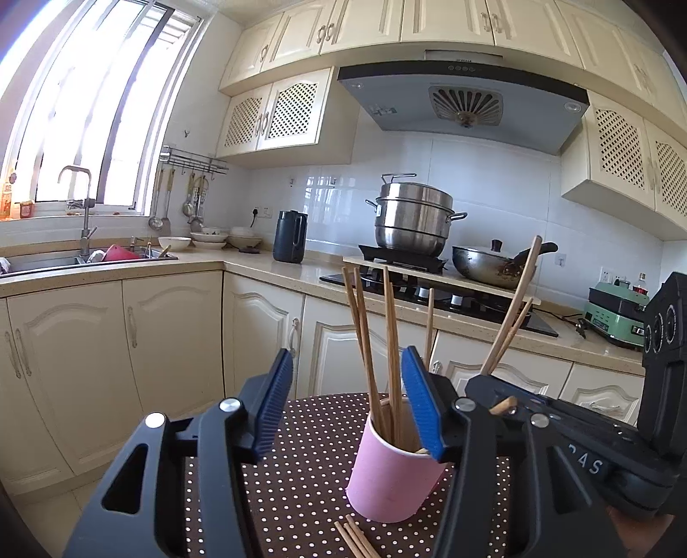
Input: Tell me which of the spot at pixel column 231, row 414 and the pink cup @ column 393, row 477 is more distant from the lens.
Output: The pink cup @ column 393, row 477.
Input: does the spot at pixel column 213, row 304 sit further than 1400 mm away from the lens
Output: No.
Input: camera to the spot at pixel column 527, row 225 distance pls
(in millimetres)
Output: 951 mm.
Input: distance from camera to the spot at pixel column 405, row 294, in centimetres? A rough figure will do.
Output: 80 cm.
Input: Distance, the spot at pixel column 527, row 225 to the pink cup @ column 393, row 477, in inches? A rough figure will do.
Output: 47 in.
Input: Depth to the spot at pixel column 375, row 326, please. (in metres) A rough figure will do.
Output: 0.71 m.
